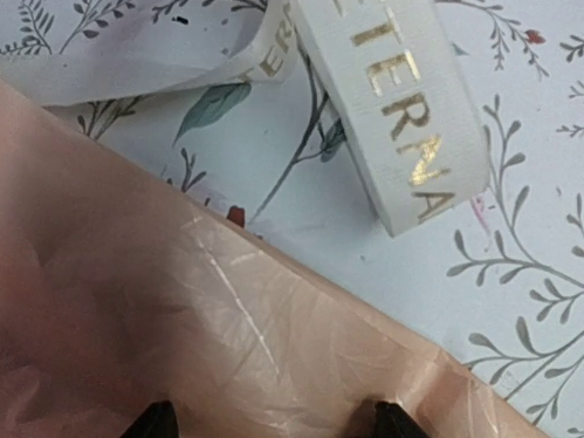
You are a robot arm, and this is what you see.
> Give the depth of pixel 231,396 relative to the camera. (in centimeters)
about 8.5cm
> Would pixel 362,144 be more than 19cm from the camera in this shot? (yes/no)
no
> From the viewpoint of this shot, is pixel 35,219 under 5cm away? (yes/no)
no
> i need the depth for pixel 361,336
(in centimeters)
about 9.3cm
